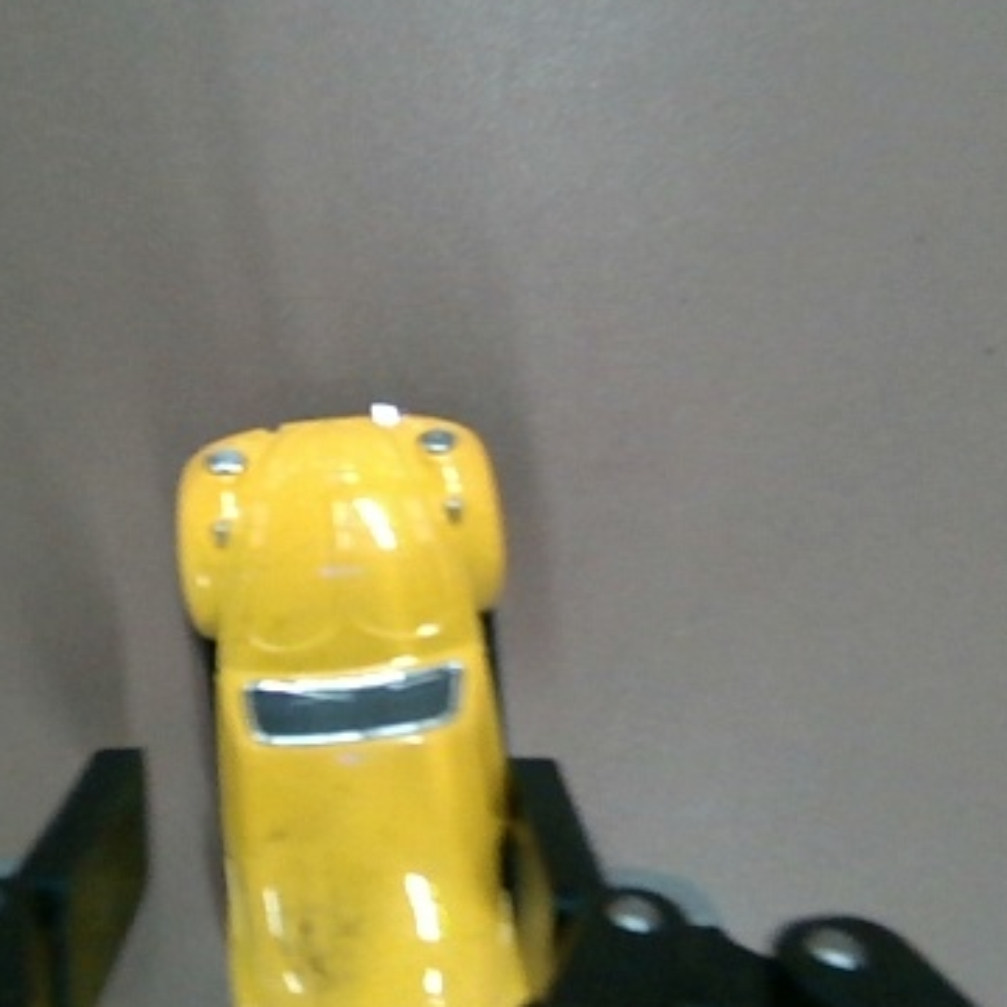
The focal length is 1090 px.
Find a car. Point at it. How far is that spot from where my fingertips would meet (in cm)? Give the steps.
Where the fingertips would meet: pixel (330, 809), depth ≈ 16.4 cm
Car: pixel (348, 692), depth ≈ 13.3 cm
Forward = object depth − fingertip depth = 13.3 − 16.4 = -3.1 cm
Right of the fingertips ≈ 0.4 cm
Down from the fingertips ≈ -2.6 cm
Distance = √(forward² + right² + down²) = √((-3.1)² + 0.4² + (-2.6)²) = 4.1 cm
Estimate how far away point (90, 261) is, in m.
0.16
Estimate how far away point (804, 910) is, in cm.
17.1
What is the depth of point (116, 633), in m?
0.17
